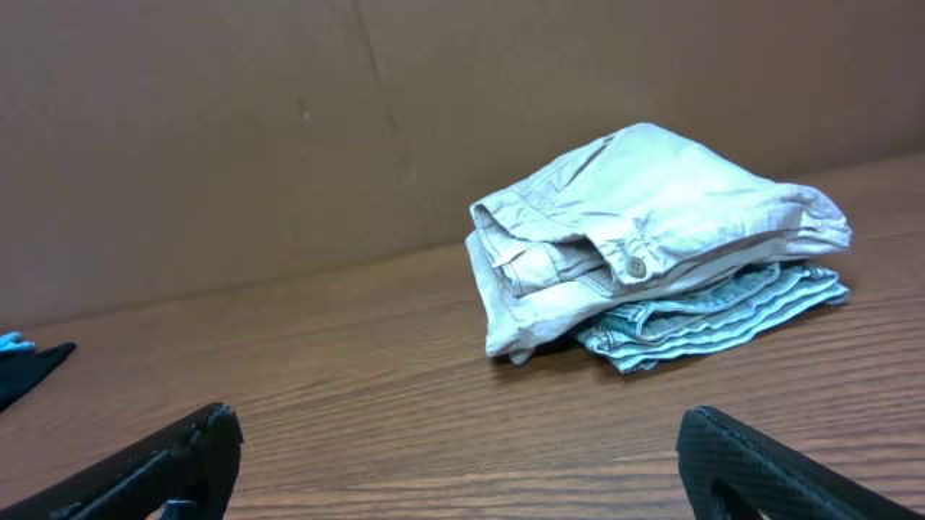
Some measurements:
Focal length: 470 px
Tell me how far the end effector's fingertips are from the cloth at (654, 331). 28.1 cm.
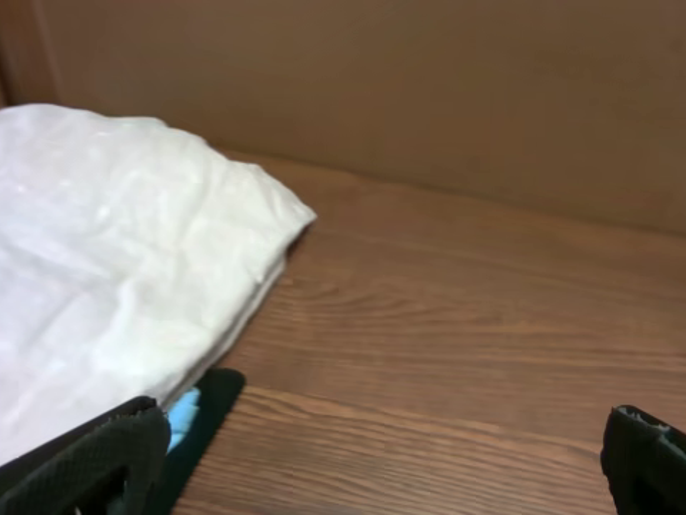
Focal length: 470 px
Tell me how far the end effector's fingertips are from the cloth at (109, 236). 30.1 cm.
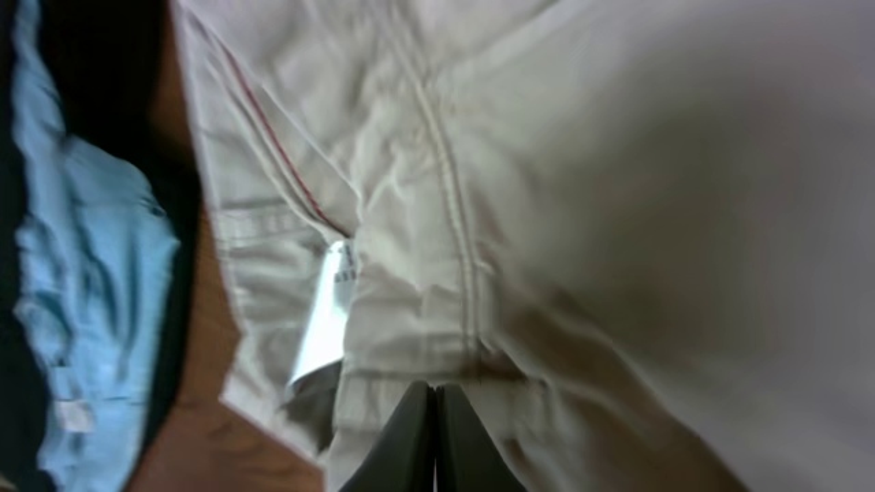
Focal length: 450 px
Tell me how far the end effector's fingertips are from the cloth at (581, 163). 11.1 cm.
